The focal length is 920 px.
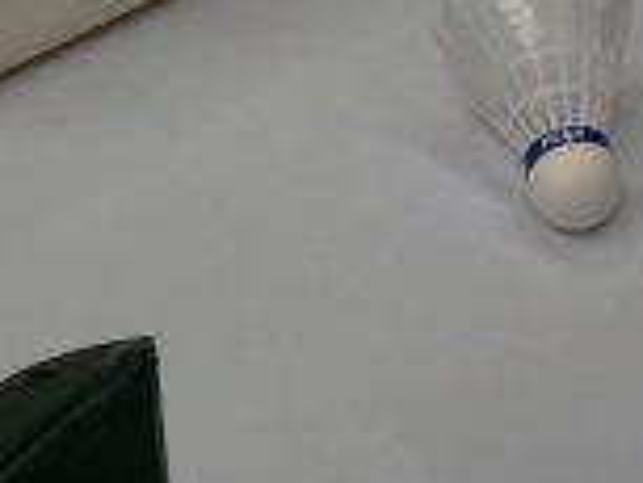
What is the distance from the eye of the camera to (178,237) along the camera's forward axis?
0.291 m

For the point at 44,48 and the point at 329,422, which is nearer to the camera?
the point at 329,422

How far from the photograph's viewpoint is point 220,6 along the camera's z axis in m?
0.421

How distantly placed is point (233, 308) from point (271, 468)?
0.195 feet

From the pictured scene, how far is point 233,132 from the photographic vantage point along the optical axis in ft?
1.094

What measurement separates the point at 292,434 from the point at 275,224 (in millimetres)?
84

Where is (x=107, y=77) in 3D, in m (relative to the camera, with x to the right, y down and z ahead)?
(-0.081, -0.064, 0.391)

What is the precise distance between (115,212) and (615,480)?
7.42 inches

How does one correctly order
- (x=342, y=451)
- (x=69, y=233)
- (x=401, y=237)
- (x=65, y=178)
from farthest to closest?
(x=65, y=178)
(x=69, y=233)
(x=401, y=237)
(x=342, y=451)

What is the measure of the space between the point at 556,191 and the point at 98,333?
0.129 m

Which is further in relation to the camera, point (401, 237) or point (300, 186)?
point (300, 186)

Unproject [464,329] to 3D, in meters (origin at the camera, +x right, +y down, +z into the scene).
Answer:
(0.036, 0.022, 0.228)

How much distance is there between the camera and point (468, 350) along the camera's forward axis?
22.2 centimetres

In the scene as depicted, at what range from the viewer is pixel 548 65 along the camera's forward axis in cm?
25.3

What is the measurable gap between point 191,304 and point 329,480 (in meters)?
0.079

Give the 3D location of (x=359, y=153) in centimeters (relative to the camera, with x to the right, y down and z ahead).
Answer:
(1.4, -2.9, 30.5)

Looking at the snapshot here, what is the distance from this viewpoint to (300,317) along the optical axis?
0.248 metres

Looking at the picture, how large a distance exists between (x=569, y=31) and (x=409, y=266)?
0.081m

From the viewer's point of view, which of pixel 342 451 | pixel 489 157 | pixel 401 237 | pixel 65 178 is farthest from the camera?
pixel 65 178

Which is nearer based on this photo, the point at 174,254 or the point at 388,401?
the point at 388,401

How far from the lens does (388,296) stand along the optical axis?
245mm

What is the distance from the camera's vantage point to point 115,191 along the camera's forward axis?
0.321 metres

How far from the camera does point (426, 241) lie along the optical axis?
10.23 inches
